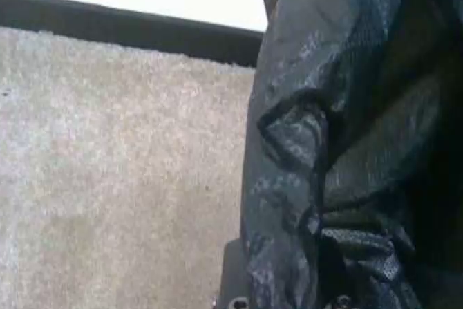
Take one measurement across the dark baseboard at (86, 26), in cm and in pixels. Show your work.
Actual size ≈ 5.5 cm
Endpoints: (84, 39), (90, 4)
Size in pixels = √((90 − 84)² + (39 − 4)²) = 36 px
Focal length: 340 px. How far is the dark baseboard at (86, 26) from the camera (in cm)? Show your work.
Distance = focal length × actual size ÷ size in pixels = 340 × 5.5 ÷ 36 = 51.9 cm
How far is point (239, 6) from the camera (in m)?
0.518
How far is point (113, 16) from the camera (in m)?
0.537
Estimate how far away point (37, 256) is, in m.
0.436
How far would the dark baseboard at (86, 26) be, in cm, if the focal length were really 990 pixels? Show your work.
Distance = focal length × actual size ÷ size in pixels = 990 × 5.5 ÷ 36 = 151.2 cm
